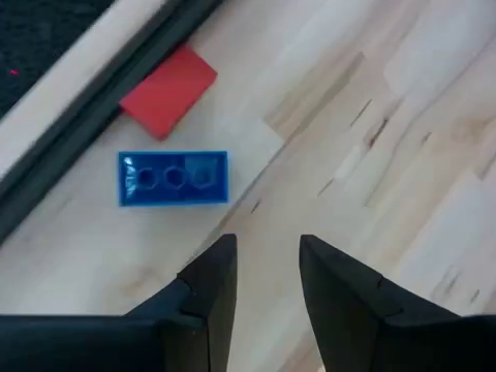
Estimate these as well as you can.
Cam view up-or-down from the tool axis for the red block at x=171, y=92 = Up.
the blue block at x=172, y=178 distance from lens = 19.9 cm.
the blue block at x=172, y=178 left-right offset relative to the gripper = 5.0 cm left.
